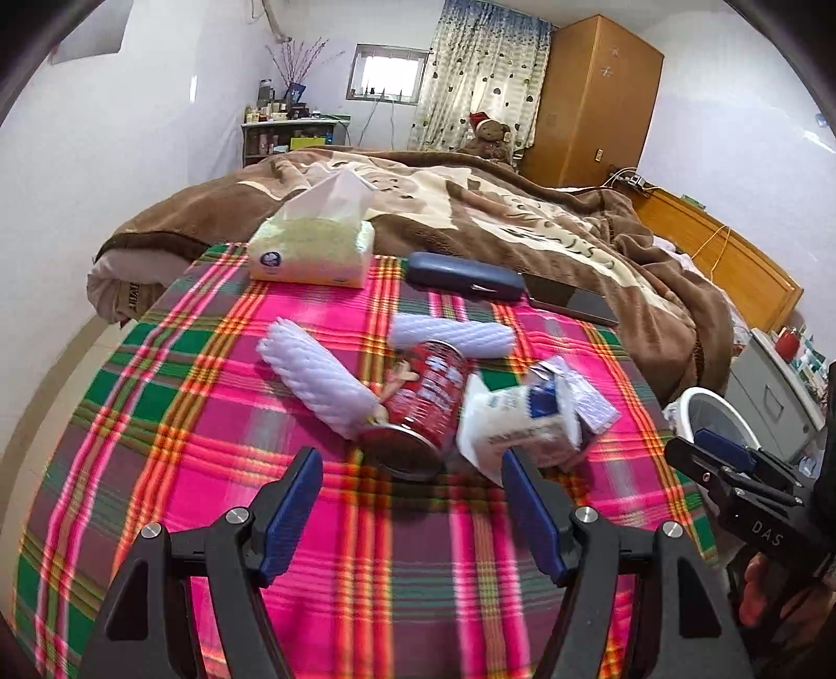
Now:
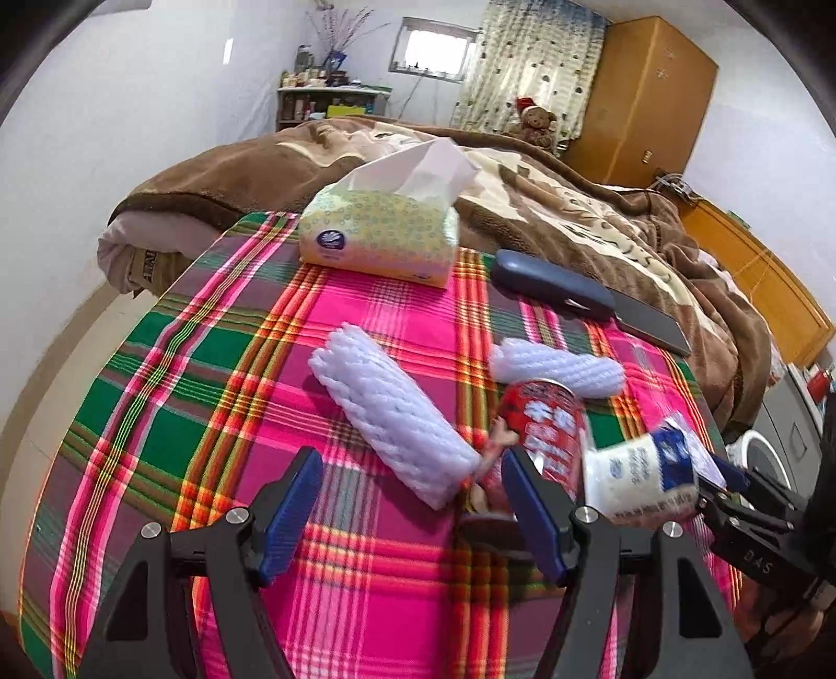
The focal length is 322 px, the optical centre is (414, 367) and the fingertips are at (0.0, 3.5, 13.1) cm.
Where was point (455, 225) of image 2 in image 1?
[368, 237]
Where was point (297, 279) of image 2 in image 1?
[247, 292]
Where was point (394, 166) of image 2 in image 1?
[316, 196]
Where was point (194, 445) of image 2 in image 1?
[168, 402]
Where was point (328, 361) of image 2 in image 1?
[268, 346]
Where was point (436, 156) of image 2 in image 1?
[344, 184]
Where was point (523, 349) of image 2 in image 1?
[408, 319]
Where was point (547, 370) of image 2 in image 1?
[431, 334]
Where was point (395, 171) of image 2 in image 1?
[316, 199]
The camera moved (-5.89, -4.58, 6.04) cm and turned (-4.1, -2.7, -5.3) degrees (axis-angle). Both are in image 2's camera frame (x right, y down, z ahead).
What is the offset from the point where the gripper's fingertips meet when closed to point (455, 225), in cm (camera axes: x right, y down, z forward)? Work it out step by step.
In image 1: (368, 237)
Lens distortion: too large to triangulate
Estimated depth ≈ 27.6 cm
Right of the camera ≈ 3.8 cm
Down from the camera ≈ -13.1 cm
From the fingertips = (right, down, depth) − fingertips = (3.8, -13.1, 27.6) − (0.0, 3.5, 13.1) = (3.8, -16.6, 14.5) cm
Would the fingertips close on that exact spot? no
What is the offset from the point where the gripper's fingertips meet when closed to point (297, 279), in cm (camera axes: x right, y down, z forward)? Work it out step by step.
In image 1: (247, 292)
Lens distortion: too large to triangulate
Estimated depth ≈ 25.0 cm
Right of the camera ≈ -9.8 cm
Down from the camera ≈ -7.4 cm
From the fingertips = (right, down, depth) − fingertips = (-9.8, -7.4, 25.0) − (0.0, 3.5, 13.1) = (-9.8, -10.9, 11.9) cm
Would the fingertips close on that exact spot? no
